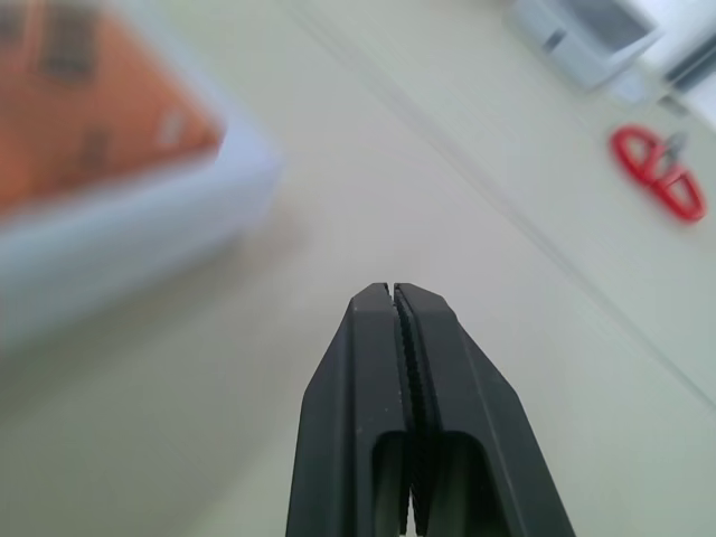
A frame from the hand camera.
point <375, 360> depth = 3 inches
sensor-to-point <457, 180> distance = 9 inches
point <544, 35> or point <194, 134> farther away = Point <544, 35>
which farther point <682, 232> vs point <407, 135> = Point <682, 232>
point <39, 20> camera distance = 5 inches
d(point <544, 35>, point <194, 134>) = 14 inches
